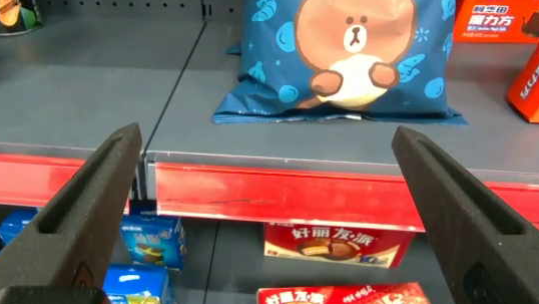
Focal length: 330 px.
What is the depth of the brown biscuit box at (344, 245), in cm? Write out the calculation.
True size ≈ 26.7 cm
Edges: (265, 240), (405, 250)
Size in pixels = √((405 - 265)² + (250 - 240)²) = 140 px
Depth = focal length × true size / size in pixels = 330 × 26.7 / 140 = 62.9 cm
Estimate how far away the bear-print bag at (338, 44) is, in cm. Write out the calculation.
True size ≈ 16.7 cm
Edges: (240, 44), (452, 44)
Size in pixels = 452 - 240 = 212 px
Depth = focal length × true size / size in pixels = 330 × 16.7 / 212 = 26.0 cm
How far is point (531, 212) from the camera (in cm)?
23.8
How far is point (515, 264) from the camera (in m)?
0.07
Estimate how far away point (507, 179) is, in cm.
23.8
